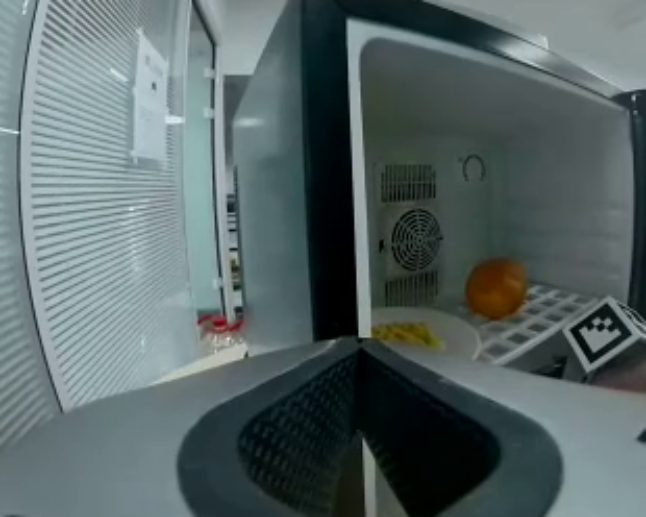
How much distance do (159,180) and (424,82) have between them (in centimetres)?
133.4

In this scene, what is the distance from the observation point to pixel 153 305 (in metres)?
1.182

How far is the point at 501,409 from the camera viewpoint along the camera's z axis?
0.222ft

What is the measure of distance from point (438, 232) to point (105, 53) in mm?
1044

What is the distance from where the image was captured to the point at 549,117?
0.881 feet

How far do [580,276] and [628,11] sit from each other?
4715 mm

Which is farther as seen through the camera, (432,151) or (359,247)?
(432,151)

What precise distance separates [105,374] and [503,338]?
959mm

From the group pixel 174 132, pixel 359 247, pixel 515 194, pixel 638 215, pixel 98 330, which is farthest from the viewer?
pixel 174 132

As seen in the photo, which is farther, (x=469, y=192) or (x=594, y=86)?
(x=469, y=192)

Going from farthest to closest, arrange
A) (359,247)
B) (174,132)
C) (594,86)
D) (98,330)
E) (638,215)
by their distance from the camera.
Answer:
(174,132)
(98,330)
(638,215)
(594,86)
(359,247)

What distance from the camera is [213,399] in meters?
0.081

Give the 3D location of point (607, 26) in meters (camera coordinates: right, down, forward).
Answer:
(3.663, -2.787, 2.358)

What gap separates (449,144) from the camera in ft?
1.318

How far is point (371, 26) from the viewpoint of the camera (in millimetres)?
122

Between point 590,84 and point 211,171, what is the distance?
8.640 ft

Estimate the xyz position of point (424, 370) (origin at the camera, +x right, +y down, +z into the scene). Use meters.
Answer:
(0.029, 0.034, 0.092)

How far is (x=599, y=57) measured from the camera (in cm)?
250.4

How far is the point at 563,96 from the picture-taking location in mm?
202

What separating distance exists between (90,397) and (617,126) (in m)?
1.157

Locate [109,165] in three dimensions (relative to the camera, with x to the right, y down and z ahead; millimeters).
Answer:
(-660, -253, 849)

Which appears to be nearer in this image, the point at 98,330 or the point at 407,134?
the point at 407,134

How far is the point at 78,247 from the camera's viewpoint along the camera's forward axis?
714mm
